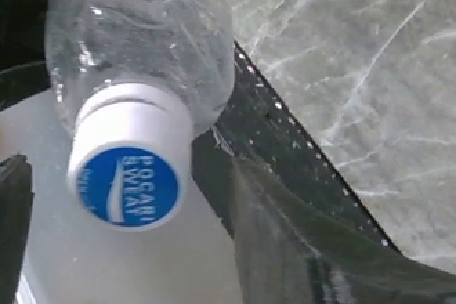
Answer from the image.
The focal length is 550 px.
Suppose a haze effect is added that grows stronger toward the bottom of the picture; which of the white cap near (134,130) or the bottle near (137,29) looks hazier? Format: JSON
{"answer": "the white cap"}

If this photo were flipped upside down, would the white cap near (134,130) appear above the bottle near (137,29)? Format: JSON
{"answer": "yes"}

